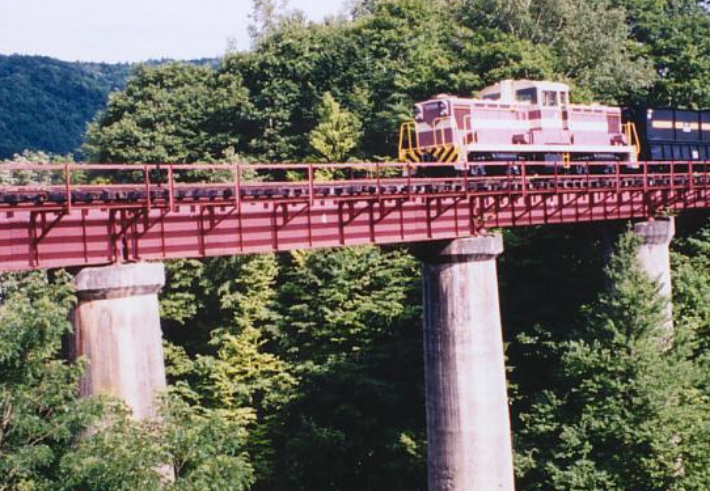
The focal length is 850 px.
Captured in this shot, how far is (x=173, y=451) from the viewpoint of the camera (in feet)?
46.7

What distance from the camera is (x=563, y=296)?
3649 centimetres

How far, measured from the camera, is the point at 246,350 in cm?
3796

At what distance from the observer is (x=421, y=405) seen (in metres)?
34.7

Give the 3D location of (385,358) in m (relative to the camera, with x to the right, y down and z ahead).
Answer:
(1.26, 4.70, 35.50)

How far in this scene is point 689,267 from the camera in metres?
37.4

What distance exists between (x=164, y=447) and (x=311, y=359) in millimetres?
23740

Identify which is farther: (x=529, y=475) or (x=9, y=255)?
(x=529, y=475)

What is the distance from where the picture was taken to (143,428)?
47.4ft

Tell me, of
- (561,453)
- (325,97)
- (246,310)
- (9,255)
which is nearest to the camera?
(9,255)

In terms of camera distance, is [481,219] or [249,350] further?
[249,350]

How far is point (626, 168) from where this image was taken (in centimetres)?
4193

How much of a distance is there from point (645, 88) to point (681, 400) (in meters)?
36.9

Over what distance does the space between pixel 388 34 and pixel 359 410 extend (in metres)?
34.1

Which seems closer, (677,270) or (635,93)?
(677,270)

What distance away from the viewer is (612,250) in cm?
3420

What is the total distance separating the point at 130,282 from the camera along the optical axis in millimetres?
18151

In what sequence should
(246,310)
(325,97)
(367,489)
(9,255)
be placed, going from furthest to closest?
(325,97), (246,310), (367,489), (9,255)

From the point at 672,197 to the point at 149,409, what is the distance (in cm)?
2459

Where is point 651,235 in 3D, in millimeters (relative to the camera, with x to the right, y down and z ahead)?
(11303, -374, 33713)

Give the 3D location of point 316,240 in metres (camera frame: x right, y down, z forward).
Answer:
(-1.05, -0.14, 22.85)

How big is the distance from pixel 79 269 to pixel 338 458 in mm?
18404

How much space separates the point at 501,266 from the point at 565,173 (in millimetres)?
5418
